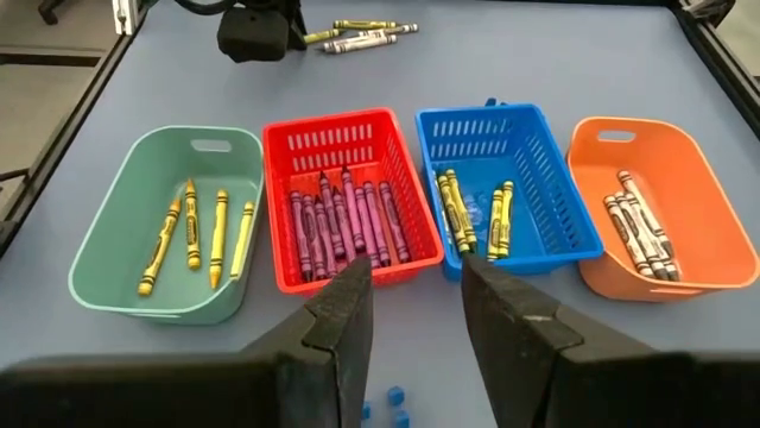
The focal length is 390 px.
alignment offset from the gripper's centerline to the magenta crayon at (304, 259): Left 7.1 centimetres, down 8.6 centimetres
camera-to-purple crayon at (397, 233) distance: 32.5 centimetres
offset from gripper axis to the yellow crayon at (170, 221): Left 18.6 centimetres, down 6.3 centimetres
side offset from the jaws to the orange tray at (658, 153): Right 24.1 centimetres
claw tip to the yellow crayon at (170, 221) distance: 28.3 centimetres
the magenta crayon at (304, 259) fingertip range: 21.2 centimetres
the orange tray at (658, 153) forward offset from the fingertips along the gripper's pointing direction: 24.9 centimetres
